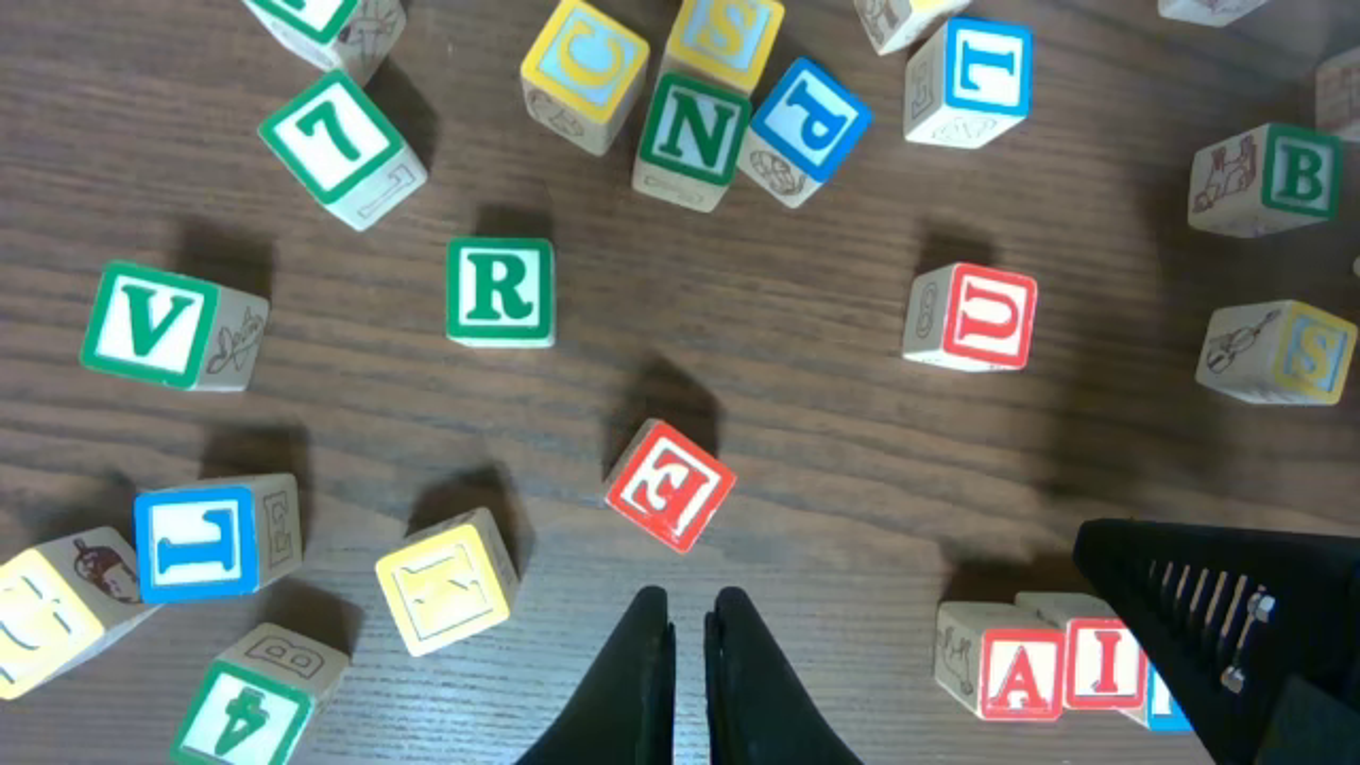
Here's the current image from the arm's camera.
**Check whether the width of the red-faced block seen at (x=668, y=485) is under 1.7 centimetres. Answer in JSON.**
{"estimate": false}

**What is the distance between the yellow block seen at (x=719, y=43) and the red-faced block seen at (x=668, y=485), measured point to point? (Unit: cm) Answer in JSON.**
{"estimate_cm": 13.5}

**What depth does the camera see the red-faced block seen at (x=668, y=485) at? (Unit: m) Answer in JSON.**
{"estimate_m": 0.206}

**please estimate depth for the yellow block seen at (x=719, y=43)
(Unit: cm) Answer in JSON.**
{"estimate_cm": 21.0}

